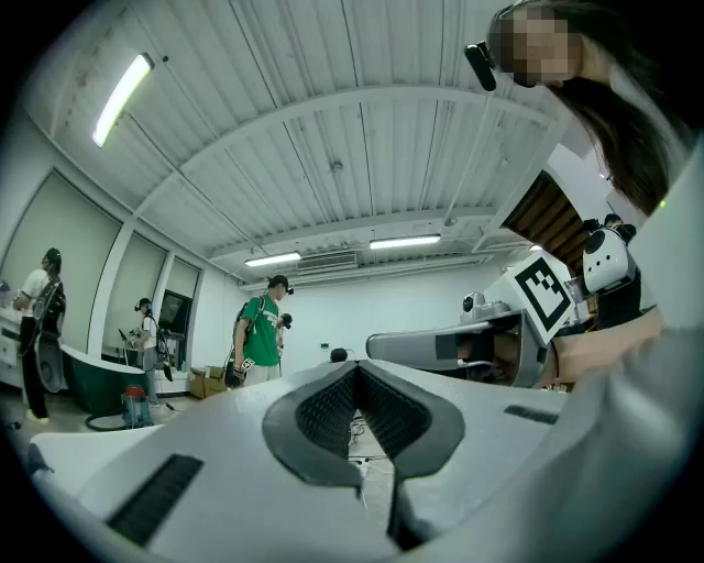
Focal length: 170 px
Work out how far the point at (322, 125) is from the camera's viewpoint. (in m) Approximately 1.27 m
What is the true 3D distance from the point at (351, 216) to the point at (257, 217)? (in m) Approximately 1.49 m
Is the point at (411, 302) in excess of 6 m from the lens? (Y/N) N
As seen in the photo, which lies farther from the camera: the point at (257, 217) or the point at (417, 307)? The point at (417, 307)
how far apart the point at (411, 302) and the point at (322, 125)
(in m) Approximately 3.51 m
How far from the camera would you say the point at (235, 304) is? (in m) Approximately 3.76 m
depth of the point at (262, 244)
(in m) Approximately 2.70 m
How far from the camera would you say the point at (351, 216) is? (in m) Approximately 2.55 m
